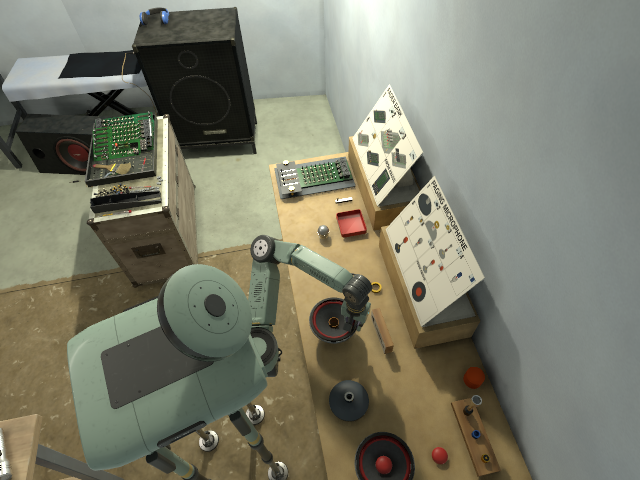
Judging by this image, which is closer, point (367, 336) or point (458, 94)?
point (458, 94)

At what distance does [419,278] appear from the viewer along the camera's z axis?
1.531 m

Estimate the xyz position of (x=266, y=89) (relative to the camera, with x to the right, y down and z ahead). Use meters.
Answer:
(-0.451, -1.270, 3.772)

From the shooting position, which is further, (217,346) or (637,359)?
(217,346)

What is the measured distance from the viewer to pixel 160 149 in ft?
8.371

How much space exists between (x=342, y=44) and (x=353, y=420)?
2.317m

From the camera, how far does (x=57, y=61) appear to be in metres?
3.154

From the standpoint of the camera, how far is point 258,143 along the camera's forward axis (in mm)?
3510

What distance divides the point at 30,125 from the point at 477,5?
10.405ft

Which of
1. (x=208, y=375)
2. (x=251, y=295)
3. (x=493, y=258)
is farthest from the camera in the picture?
(x=251, y=295)

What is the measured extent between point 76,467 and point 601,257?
1.924 meters

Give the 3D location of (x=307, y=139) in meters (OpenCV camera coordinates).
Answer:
(-0.098, -0.791, 3.519)

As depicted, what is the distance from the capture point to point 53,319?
8.710ft

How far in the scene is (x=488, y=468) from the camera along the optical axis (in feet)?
4.396

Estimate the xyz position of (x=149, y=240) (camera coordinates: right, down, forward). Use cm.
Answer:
(-93.2, 0.3, 244.3)

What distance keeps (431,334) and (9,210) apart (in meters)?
3.120

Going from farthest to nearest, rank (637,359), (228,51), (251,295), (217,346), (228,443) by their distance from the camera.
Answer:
(228,51), (228,443), (251,295), (217,346), (637,359)

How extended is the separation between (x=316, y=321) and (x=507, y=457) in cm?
72.9

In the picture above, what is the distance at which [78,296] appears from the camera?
2.742 m

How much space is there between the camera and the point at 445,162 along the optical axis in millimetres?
1569

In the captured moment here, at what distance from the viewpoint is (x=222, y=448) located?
2205 mm

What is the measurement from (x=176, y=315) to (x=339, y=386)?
2.280 ft

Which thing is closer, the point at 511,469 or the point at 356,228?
the point at 511,469
